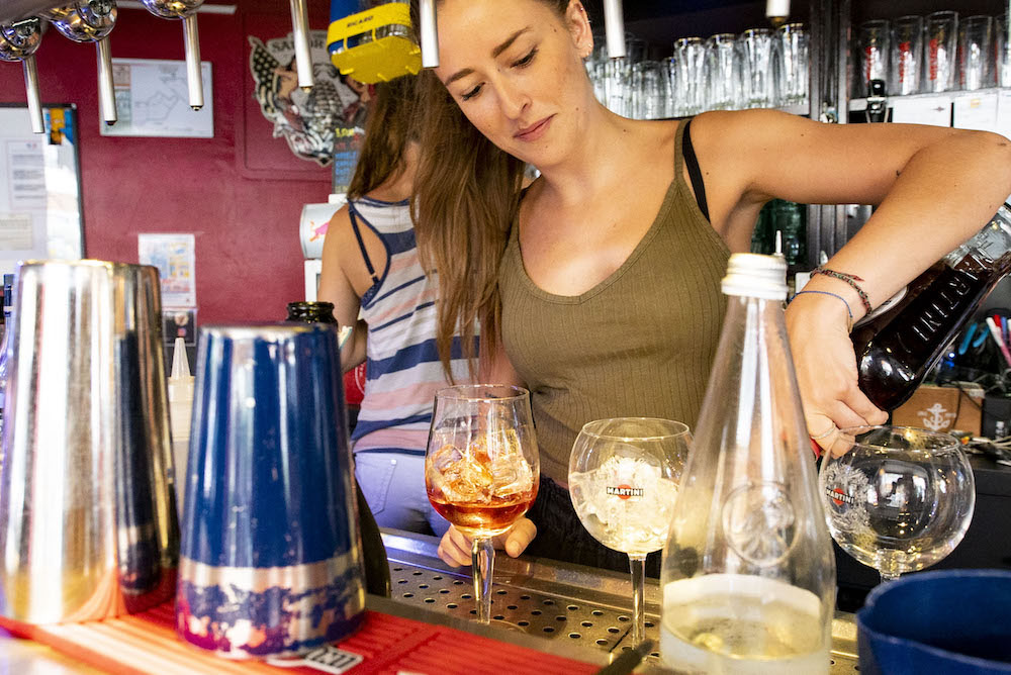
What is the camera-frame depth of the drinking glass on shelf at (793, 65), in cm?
282.2
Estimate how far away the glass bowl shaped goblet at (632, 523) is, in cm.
72.9
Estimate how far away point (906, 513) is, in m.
0.721
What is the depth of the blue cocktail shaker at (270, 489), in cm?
56.3
